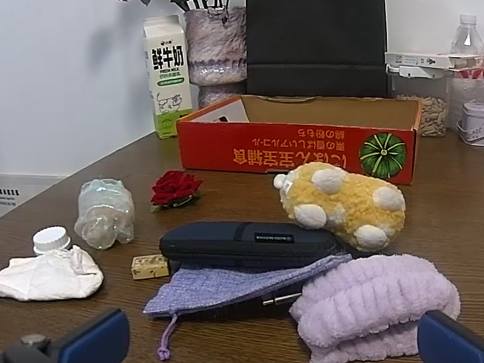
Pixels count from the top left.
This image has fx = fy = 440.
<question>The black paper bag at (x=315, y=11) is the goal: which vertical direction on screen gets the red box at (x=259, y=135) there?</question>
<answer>up</answer>
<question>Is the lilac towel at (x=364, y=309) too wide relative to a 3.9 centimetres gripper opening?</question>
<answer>Yes.</answer>
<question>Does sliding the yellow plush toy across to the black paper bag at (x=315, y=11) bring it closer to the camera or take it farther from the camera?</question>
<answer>farther</answer>
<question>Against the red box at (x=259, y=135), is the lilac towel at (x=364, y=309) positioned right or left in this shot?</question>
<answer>right</answer>
